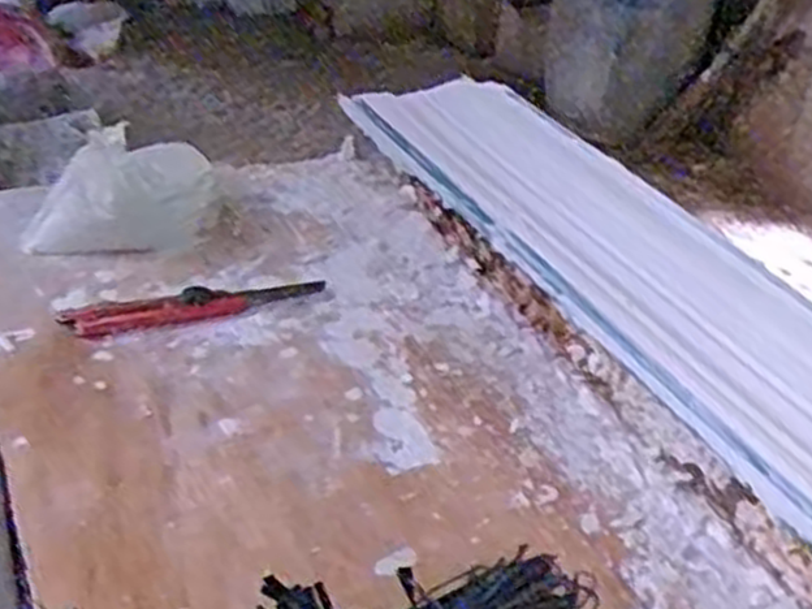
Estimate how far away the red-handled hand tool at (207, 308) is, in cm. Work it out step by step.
Edges: (61, 325), (326, 283)
True size parallel to the image plane ≈ 20.4 cm
Size in pixels = sqrt((326 - 61)^2 + (325 - 283)^2) = 268 px
Focal length ≈ 1010 px
Depth = focal length * true size / size in pixels = 1010 * 20.4 / 268 = 76.9 cm
